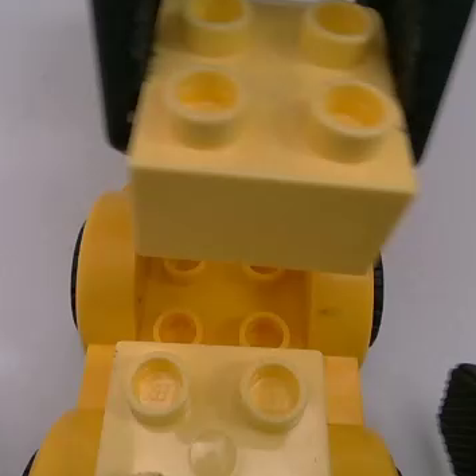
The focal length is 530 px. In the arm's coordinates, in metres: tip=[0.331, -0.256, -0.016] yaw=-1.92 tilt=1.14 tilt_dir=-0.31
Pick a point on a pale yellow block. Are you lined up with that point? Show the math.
Pale yellow block: at (214, 418)
Going straight down, the gripper lands at: (205, 397)
Error right in the image ≈ 0.003 m
Error up in the image ≈ -0.009 m
Image right, in the arm's axes = (cos(yaw), sin(yaw)) = (cos(-1.92), sin(-1.92)) = (-0.342, -0.940)
Image up, in the arm's axes = (-sin(yaw), cos(yaw)) = (0.940, -0.342)
Move = error right * image right + error up * image up = 0.003 * (-0.342, -0.940) + (-0.009) * (0.940, -0.342) = (-0.009, 0.000) m
Goal = tip + move = (0.331, -0.256) + (-0.009, 0.000) = (0.322, -0.256) m
Distance to move = sqrt((-0.009)^2 + 0.000^2) = 0.009 m
Lined up (within 0.02 m)? 0.009 < 0.02, so yes
